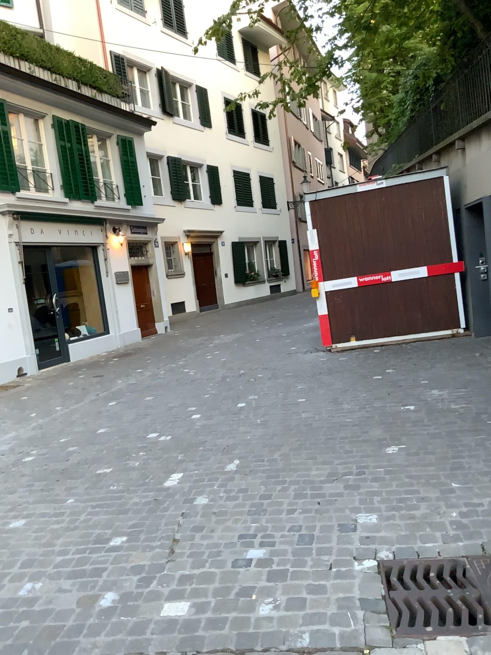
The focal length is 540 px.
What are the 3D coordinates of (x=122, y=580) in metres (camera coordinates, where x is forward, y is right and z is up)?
(2.59, -0.58, -1.24)

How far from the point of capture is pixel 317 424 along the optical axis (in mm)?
4664

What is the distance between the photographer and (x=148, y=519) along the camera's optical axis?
3215 millimetres

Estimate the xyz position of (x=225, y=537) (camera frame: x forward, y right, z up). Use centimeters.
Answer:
(287, -10, -114)

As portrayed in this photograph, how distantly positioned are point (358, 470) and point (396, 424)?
941 mm

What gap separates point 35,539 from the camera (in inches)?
124

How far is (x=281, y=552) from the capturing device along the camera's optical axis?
8.66 feet

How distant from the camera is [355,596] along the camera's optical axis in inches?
88.4

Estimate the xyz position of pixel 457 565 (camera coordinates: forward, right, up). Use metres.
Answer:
(2.40, 0.94, -1.08)

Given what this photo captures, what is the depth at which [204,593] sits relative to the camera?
2389 mm

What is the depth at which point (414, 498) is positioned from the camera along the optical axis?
3012 millimetres

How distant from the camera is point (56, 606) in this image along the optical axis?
2.46 m

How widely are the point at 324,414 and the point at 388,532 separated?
2.24m

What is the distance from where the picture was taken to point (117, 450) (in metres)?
4.70

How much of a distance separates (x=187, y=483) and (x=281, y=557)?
4.15ft
